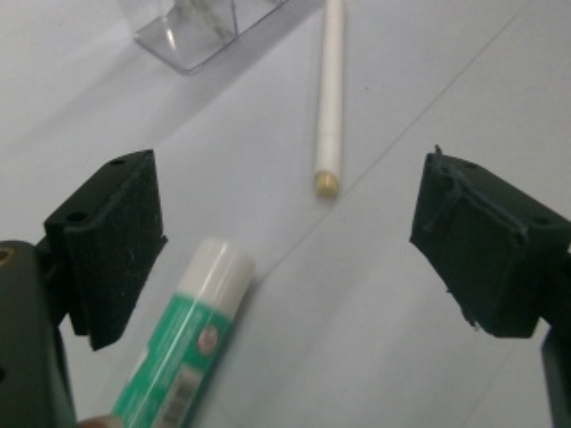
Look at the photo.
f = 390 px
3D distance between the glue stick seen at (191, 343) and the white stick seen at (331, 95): 0.15 m
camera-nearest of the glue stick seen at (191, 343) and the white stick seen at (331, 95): the glue stick
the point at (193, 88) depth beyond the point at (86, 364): 0.07 m
